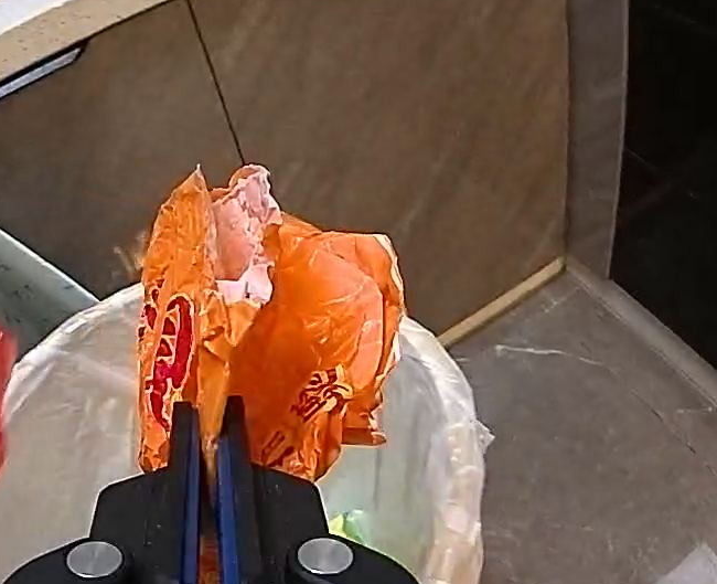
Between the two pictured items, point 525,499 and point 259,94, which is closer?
point 259,94

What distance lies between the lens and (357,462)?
1.361ft

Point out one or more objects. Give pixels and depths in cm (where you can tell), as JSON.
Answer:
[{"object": "orange bag", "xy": [295, 320], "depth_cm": 12.6}, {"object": "white-lined bin", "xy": [427, 431]}]

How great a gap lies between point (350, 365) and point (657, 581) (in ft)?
3.105

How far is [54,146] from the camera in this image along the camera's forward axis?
23.22 inches

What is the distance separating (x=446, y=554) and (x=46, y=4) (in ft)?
1.725

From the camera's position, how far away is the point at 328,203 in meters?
0.822

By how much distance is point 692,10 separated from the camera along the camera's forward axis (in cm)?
69.1

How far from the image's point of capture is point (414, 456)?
1.153 feet

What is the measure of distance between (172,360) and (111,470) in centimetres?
31.3

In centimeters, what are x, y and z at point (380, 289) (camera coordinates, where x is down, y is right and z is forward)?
(0.0, 0.4, 12.8)

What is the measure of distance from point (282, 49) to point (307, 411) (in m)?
0.607

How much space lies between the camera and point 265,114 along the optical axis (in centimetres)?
70.1

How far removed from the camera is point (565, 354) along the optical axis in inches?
44.74

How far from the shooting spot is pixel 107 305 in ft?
1.161

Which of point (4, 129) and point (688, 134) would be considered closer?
point (4, 129)

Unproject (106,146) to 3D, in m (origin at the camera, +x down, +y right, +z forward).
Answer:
(-0.142, -0.241, 0.621)

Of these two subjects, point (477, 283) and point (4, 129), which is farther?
point (477, 283)
